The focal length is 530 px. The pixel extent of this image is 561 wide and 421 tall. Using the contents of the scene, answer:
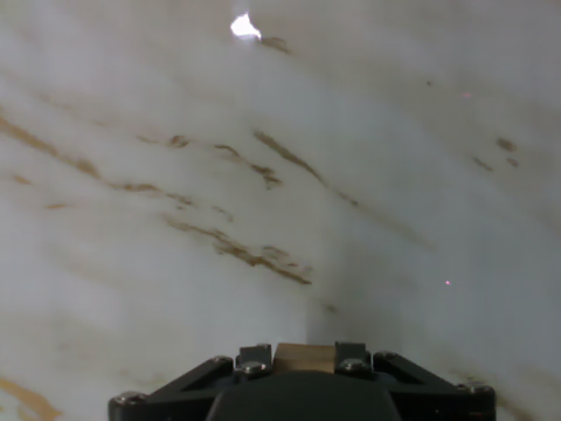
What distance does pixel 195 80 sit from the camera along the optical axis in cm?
30.4

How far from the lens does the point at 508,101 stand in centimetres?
29.5

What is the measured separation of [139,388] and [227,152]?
14.3 centimetres

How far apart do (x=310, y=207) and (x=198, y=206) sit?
0.210ft

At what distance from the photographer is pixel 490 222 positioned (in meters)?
0.296

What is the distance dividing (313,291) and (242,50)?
143 millimetres

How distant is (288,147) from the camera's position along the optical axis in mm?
301

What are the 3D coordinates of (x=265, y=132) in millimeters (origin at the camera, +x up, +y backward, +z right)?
(44, -302, -8)

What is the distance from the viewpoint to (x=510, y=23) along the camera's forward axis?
0.294 meters

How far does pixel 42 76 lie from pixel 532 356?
0.320m

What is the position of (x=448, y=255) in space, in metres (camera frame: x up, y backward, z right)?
(-0.026, -0.297, 0.096)

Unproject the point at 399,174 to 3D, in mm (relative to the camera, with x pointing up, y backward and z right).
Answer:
(20, -298, 68)

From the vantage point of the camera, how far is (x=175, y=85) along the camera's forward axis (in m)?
0.304

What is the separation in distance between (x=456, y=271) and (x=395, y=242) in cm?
3.8

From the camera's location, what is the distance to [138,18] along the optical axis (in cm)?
30.5

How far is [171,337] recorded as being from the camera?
305 millimetres

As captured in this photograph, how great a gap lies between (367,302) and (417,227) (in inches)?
2.03

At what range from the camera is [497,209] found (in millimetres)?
295
